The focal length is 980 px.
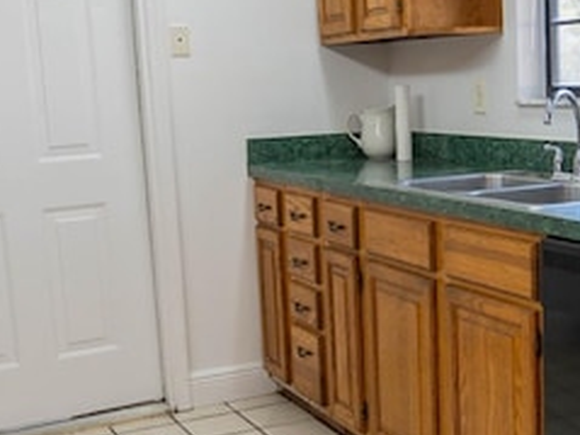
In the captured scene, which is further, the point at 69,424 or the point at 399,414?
the point at 69,424

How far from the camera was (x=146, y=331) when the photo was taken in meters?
3.76

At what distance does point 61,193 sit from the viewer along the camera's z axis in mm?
3592

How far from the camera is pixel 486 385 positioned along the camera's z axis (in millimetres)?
2388

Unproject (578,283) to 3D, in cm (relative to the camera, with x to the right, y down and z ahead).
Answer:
(60, 14, 199)

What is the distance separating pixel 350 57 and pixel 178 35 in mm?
685

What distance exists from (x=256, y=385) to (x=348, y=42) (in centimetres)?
136

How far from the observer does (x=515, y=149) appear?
124 inches

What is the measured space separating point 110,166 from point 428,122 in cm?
117

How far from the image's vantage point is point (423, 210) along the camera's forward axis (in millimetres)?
2560

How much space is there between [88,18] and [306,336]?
1.35 metres

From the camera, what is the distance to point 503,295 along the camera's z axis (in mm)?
2277

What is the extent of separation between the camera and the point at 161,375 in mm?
3790

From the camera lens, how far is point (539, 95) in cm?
312

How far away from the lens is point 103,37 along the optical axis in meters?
3.58

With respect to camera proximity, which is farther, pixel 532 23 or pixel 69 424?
pixel 69 424

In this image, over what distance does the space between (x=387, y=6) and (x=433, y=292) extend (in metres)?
1.13

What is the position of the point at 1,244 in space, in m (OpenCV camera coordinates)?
(-0.99, 0.09, 3.55)

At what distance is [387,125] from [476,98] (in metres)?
0.43

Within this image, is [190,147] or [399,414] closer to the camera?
[399,414]

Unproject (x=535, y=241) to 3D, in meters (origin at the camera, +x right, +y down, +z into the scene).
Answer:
(0.55, 0.05, 2.15)
